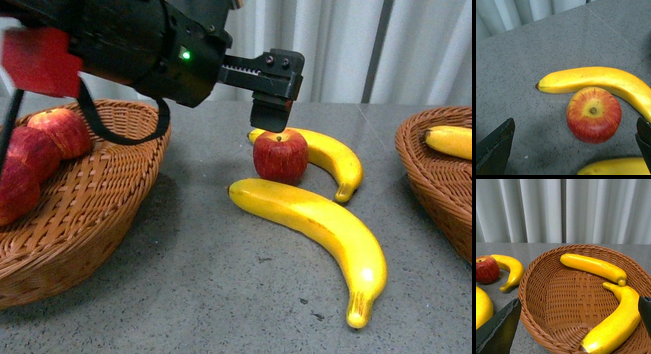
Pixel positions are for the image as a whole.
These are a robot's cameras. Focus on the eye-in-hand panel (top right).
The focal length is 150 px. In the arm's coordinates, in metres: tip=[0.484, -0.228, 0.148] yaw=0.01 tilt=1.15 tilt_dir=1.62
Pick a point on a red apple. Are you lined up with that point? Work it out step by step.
Red apple: at (594, 113)
Spot straight below the gripper: (570, 155)
Offset right in the image ≈ 0.026 m
Offset up in the image ≈ 0.032 m
Image right, in the arm's axes = (cos(yaw), sin(yaw)) = (cos(0.01), sin(0.01)) = (1.000, 0.010)
Image up, in the arm's axes = (-sin(yaw), cos(yaw)) = (-0.010, 1.000)
Move = offset right × image right + offset up × image up = 0.026 × (1.000, 0.010) + 0.032 × (-0.010, 1.000) = (0.026, 0.032) m
Goal = tip + move = (0.484, -0.228) + (0.026, 0.032) = (0.510, -0.196) m
Distance to move = √(0.026² + 0.032²) = 0.041 m
Lined up (within 0.02 m)? 0.041 ≥ 0.02, so no
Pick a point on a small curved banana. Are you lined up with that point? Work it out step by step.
Small curved banana: at (603, 81)
Spot straight below the gripper: (570, 155)
Offset right in the image ≈ 0.052 m
Offset up in the image ≈ 0.095 m
Image right, in the arm's axes = (cos(yaw), sin(yaw)) = (cos(0.01), sin(0.01)) = (1.000, 0.010)
Image up, in the arm's axes = (-sin(yaw), cos(yaw)) = (-0.010, 1.000)
Move = offset right × image right + offset up × image up = 0.052 × (1.000, 0.010) + 0.095 × (-0.010, 1.000) = (0.051, 0.096) m
Goal = tip + move = (0.484, -0.228) + (0.051, 0.096) = (0.535, -0.132) m
Distance to move = √(0.051² + 0.096²) = 0.109 m
Lined up (within 0.02 m)? 0.109 ≥ 0.02, so no
